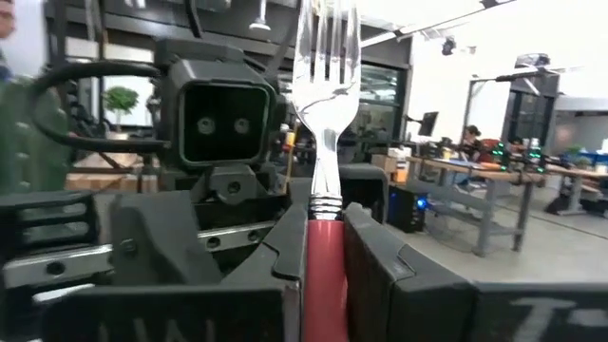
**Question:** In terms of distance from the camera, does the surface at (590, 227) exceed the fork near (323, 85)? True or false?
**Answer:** True.

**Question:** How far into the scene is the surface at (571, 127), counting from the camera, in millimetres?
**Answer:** 4976 millimetres.

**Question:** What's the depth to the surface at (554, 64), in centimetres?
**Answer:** 477 centimetres.

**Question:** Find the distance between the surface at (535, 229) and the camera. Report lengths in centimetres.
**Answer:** 401 centimetres.

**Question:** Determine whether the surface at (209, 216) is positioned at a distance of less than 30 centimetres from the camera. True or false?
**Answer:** True.

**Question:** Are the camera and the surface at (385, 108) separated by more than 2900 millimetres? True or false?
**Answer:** True.

